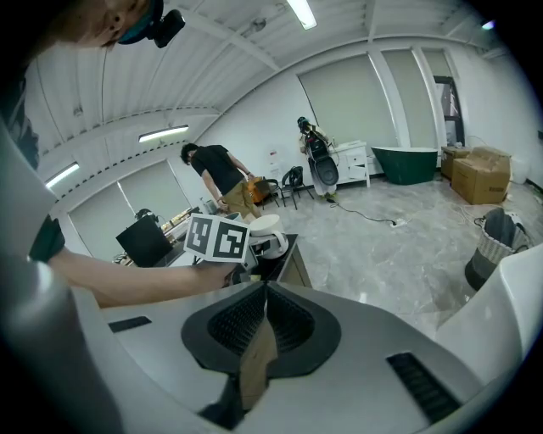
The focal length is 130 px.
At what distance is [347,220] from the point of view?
1.482 meters

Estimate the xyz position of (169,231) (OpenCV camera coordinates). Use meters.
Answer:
(-3.064, 0.423, 3.345)

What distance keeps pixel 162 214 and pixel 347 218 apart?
185.39 inches

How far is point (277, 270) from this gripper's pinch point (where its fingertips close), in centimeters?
20.5

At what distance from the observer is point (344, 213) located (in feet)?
5.384

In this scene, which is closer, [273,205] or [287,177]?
[287,177]

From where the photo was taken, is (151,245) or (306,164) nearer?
(151,245)

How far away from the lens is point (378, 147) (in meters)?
1.599

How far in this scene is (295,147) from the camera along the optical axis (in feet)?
8.684

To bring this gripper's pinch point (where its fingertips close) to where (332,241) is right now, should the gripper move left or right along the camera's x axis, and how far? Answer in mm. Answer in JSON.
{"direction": "right", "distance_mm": 688}

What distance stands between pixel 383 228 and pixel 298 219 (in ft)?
3.826

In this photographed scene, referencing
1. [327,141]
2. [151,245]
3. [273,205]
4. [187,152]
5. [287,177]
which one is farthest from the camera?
[273,205]

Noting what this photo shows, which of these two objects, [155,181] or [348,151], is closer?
[348,151]

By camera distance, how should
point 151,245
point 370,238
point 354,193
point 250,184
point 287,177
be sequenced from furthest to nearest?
point 250,184 > point 287,177 > point 354,193 > point 370,238 > point 151,245

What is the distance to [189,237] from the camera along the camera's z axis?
0.588 feet

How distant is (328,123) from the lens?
2.126 m

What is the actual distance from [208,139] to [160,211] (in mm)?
2691

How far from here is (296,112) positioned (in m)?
2.233

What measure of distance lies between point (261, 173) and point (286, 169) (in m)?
0.699

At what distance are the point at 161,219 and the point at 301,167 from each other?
4.201 metres

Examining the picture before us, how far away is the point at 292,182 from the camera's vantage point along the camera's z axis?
7.919ft

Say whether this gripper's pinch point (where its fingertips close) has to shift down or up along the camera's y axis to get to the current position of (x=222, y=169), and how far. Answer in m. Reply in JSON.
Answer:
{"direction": "up", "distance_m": 0.606}

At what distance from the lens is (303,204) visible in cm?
236.5

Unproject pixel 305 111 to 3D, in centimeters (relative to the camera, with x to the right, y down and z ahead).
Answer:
(74.8, -220.2, 215.7)

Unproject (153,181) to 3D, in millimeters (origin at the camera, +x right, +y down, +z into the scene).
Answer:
(-3586, -1118, 3087)

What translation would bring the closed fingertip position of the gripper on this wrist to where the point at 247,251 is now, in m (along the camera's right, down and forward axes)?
(-0.031, 0.005, 0.110)

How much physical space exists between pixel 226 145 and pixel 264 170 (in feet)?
4.562
